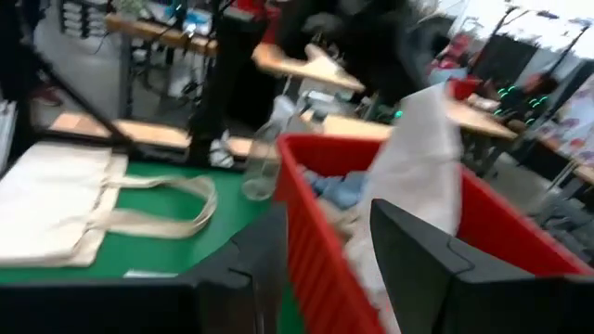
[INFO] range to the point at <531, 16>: 3.59m
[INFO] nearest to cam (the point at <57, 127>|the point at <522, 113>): The point at <57, 127>
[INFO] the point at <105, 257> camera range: 0.50m
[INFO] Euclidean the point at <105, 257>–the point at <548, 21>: 4.81m
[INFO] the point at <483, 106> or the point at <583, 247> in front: The point at <583, 247>
